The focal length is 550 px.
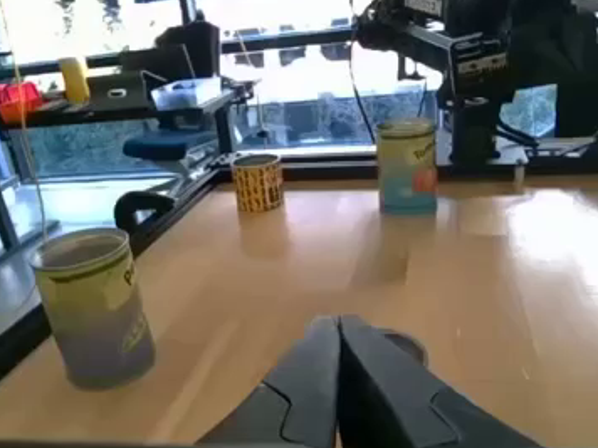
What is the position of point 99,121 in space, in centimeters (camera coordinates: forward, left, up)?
(208.4, 76.9, 39.4)

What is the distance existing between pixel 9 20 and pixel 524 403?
153.95 inches

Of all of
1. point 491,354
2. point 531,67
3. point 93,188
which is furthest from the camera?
point 93,188

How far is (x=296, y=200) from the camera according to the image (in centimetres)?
70.9

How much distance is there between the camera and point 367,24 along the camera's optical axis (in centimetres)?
82.7

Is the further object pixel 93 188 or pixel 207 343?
pixel 93 188

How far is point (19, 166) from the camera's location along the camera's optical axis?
12.884ft

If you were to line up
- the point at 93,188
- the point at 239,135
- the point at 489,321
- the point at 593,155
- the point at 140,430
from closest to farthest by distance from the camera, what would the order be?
1. the point at 140,430
2. the point at 489,321
3. the point at 593,155
4. the point at 239,135
5. the point at 93,188

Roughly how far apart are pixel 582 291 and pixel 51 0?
11.987ft

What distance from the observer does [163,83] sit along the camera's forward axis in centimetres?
223.0

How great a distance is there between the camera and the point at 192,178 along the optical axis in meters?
0.798

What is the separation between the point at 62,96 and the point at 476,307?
224.4 cm

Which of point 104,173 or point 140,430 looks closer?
point 140,430

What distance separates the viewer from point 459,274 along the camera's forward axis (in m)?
0.487

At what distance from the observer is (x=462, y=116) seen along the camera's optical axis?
700 mm

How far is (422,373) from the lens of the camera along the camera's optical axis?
0.078 m

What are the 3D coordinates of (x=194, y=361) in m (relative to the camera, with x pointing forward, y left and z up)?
(0.402, 0.079, -0.103)

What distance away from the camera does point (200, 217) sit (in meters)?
0.691

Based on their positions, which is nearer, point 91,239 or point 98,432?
point 98,432

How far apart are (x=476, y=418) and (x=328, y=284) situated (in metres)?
0.428

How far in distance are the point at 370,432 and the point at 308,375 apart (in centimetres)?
1.3

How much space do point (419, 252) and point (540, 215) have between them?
0.511 feet

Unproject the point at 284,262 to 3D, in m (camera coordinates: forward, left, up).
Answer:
(0.545, 0.015, -0.039)
